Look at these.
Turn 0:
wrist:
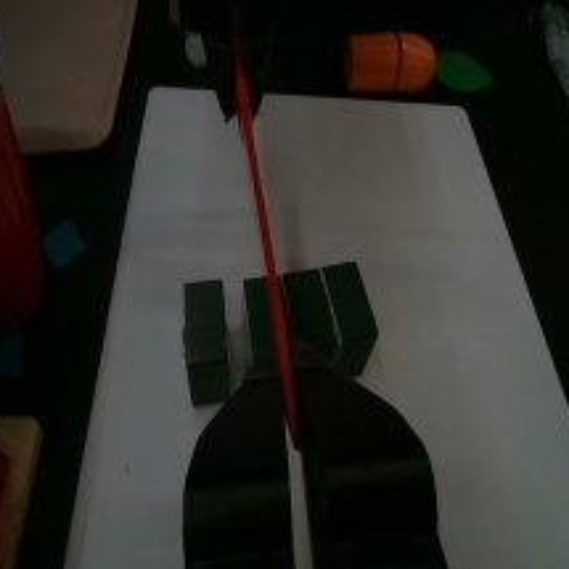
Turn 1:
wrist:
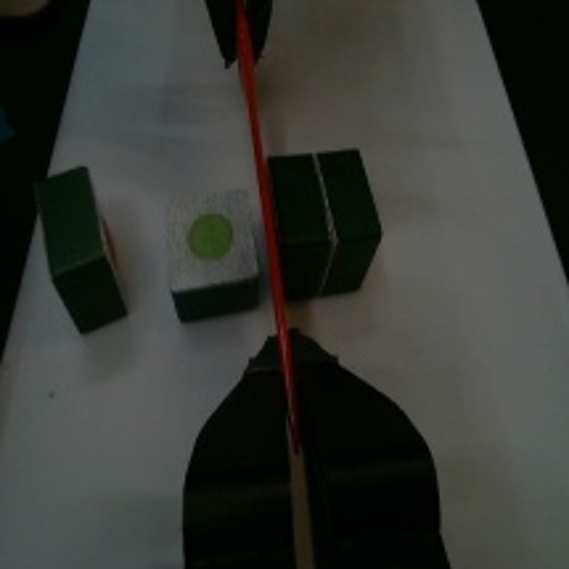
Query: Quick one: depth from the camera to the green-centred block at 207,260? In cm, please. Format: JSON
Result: {"value_cm": 16.0}
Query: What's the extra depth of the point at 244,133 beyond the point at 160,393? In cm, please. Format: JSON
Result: {"value_cm": 5.4}
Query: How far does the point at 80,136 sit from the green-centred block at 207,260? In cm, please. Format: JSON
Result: {"value_cm": 10.1}
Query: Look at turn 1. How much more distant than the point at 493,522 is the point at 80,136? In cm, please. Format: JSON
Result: {"value_cm": 4.6}
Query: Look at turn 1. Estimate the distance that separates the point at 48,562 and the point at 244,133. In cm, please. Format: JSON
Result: {"value_cm": 16.7}
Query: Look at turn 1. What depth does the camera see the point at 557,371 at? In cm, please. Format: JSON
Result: {"value_cm": 18.9}
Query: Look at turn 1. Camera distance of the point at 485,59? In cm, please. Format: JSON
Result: {"value_cm": 26.3}
